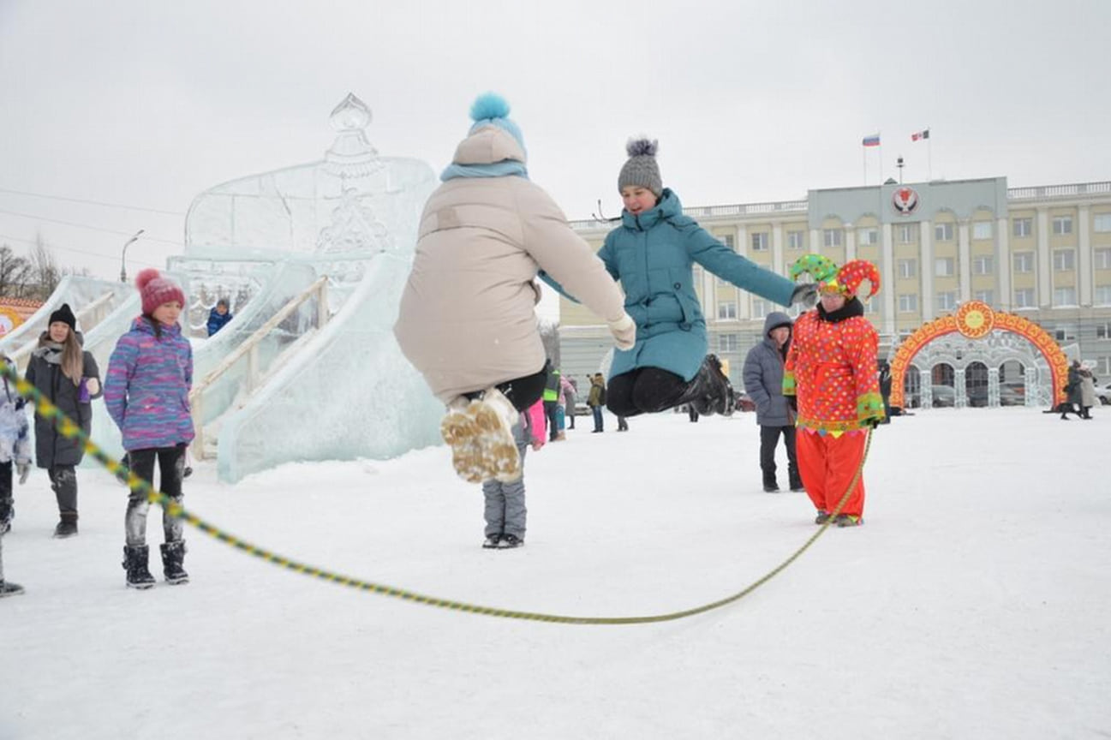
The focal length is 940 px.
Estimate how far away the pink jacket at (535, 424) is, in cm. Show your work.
Opposite edges: (533, 404), (539, 449)
Real size ≈ 35.2 cm
Apparent size = √((539 - 533)² + (449 - 404)²) = 45 px
Distance from the camera = focal length · real size / apparent size = 940 · 35.2 / 45 = 735.3 cm
